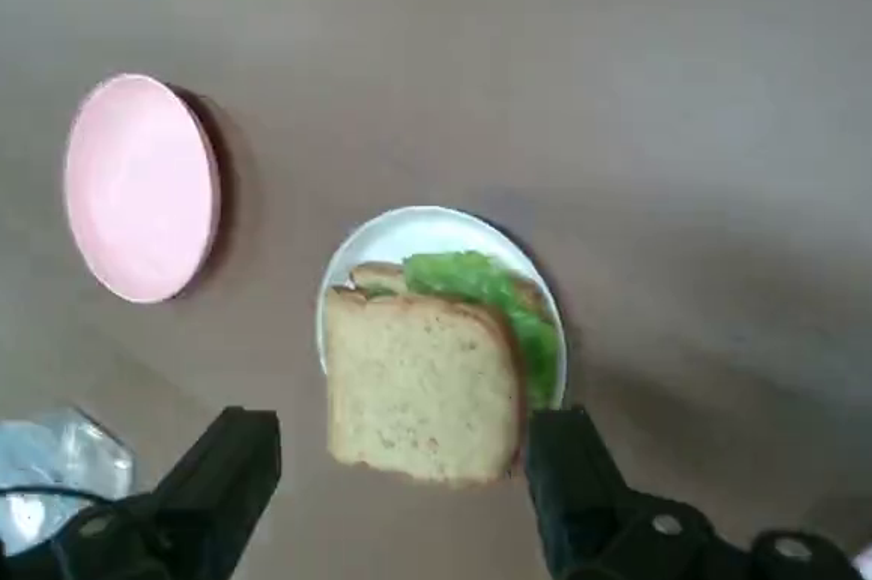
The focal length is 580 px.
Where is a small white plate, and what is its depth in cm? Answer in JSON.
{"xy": [400, 233], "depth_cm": 40.1}
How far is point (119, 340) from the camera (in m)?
0.578
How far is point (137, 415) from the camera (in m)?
0.574
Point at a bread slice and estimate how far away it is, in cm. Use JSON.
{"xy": [424, 373], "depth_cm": 33.9}
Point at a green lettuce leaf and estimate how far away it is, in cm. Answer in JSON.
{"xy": [466, 275], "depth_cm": 35.9}
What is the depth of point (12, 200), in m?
0.648
